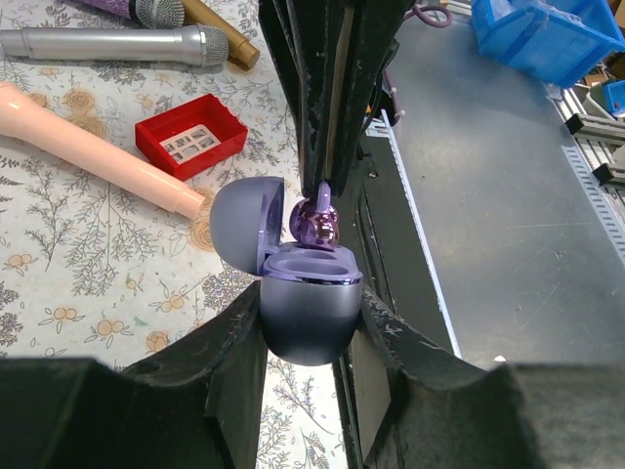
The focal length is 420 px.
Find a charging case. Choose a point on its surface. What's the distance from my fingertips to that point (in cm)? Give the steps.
Where the fingertips would meet: pixel (309, 292), depth ≈ 14.9 cm
Charging case: pixel (312, 276), depth ≈ 10.3 cm
Ahead = object depth − fingertip depth = 10.3 − 14.9 = -4.6 cm
Right of the fingertips ≈ 0.1 cm
Down from the fingertips ≈ -1.0 cm
Straight-line distance = √(ahead² + right² + down²) = √((-4.6)² + 0.1² + (-1.0)²) = 4.7 cm
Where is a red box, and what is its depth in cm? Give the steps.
Position in the image: (205, 112)
Opposite edges: (176, 107), (207, 168)
Size in the image = √((207 − 176)² + (168 − 107)²) = 68 px
Physical size ≈ 7.5 cm
Distance = focal length × physical size ÷ size in the image = 420 × 7.5 ÷ 68 = 46.3 cm
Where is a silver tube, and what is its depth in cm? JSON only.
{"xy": [35, 43], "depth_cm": 43.5}
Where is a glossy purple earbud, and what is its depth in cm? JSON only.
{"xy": [314, 217], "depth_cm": 13.6}
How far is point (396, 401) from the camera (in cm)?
6.0
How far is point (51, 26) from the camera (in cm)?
44.7
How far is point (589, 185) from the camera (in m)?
0.68
